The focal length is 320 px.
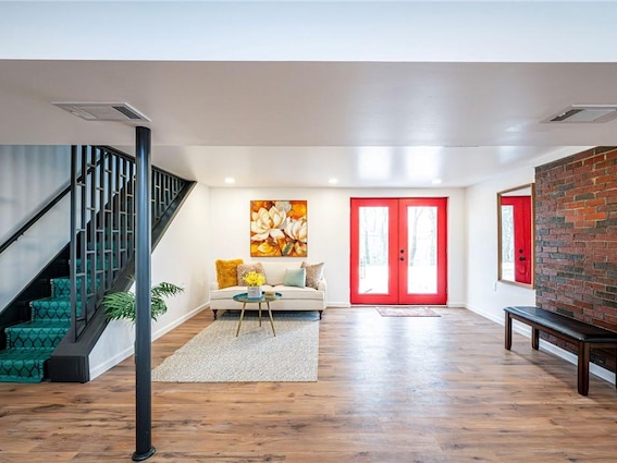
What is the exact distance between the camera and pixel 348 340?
416cm

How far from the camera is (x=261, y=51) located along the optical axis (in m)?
1.23

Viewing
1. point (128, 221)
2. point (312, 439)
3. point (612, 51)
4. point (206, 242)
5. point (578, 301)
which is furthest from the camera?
point (206, 242)

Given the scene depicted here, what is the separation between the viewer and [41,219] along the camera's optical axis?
3859 millimetres

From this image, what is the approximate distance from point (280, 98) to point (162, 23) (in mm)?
564

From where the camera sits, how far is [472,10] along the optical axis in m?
1.21

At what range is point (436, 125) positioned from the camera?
1971 millimetres

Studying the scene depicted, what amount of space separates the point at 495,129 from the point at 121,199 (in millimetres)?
4101

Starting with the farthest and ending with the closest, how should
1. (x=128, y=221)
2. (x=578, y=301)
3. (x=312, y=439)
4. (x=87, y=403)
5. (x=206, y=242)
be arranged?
(x=206, y=242) → (x=128, y=221) → (x=578, y=301) → (x=87, y=403) → (x=312, y=439)

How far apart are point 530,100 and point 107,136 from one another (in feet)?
8.64

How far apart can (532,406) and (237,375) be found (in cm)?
257

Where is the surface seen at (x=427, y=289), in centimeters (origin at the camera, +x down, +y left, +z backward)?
(115, -238, -623)

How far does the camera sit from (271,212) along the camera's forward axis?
627 centimetres

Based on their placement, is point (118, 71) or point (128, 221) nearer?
point (118, 71)

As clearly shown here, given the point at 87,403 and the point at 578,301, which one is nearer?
the point at 87,403

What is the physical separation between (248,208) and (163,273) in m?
2.27

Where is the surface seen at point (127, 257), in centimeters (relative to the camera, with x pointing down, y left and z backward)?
(32, 222, -397)

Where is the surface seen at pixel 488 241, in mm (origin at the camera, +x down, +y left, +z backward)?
(164, -3006, -5181)

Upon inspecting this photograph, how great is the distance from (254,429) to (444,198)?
540 centimetres

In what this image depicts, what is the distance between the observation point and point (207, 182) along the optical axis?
18.9 feet

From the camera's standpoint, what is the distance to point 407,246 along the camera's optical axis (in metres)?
6.20

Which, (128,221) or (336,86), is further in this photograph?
(128,221)

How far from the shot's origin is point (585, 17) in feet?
3.88
